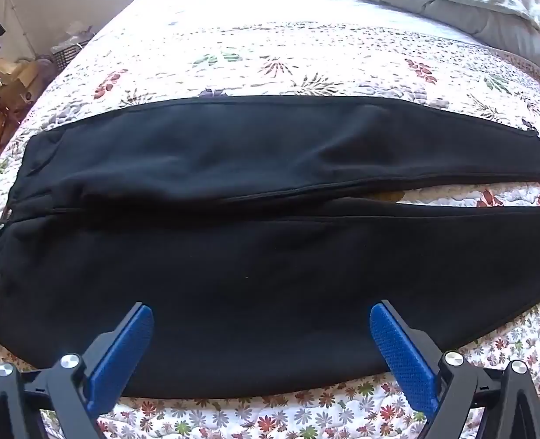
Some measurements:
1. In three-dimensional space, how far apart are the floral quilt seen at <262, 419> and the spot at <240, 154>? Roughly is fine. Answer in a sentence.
The 3D distance between the floral quilt seen at <262, 419> and the spot at <240, 154> comes to 10 in.
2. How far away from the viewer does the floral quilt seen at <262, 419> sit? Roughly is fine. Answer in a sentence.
From the viewpoint of this photo, the floral quilt seen at <262, 419> is 7 in away.
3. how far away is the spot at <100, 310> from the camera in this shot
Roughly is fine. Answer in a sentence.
Looking through the camera, the spot at <100, 310> is about 8 in away.
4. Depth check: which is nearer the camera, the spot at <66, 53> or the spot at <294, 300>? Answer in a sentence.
Depth-wise, of the spot at <66, 53> and the spot at <294, 300>, the nearer is the spot at <294, 300>.
